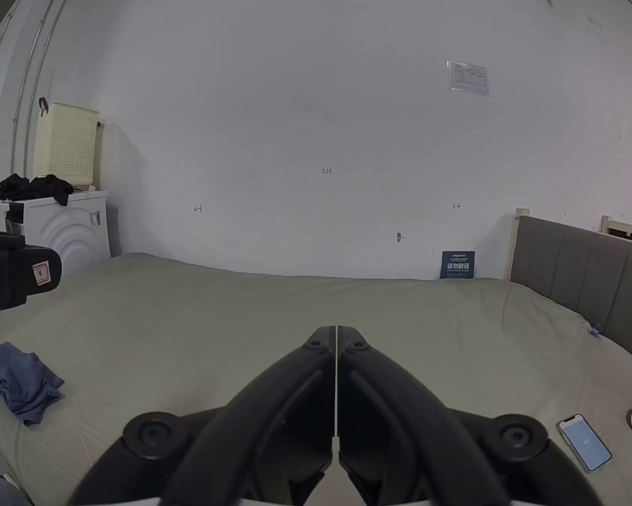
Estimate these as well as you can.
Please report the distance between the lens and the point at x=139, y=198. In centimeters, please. 124.1
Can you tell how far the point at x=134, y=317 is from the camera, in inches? 26.2
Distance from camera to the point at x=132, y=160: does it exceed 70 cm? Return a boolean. true
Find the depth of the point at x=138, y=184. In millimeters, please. 1221
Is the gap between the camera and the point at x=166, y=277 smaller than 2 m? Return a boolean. true
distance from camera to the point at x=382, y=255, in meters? 1.158
